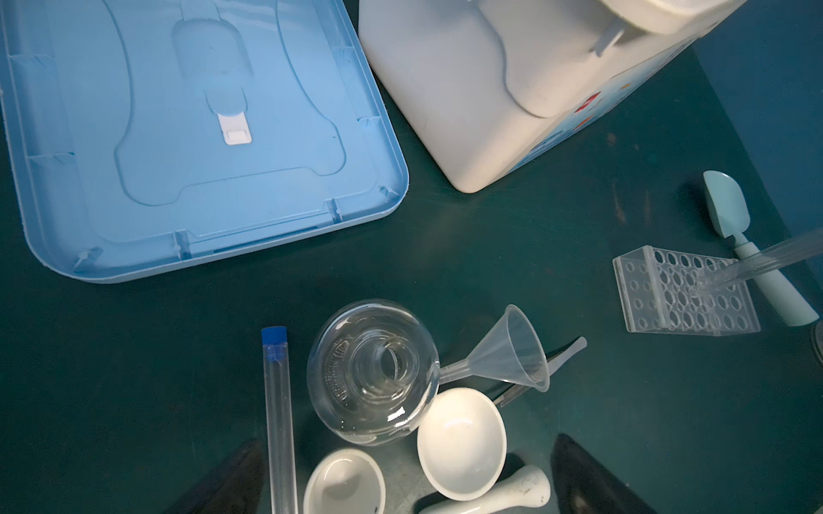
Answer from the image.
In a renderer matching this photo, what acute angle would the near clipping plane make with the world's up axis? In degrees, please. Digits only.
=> 64
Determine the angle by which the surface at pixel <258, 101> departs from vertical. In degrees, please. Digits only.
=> 89
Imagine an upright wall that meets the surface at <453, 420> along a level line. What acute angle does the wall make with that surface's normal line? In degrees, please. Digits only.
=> 8
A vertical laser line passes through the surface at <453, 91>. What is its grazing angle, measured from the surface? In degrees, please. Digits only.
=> 4
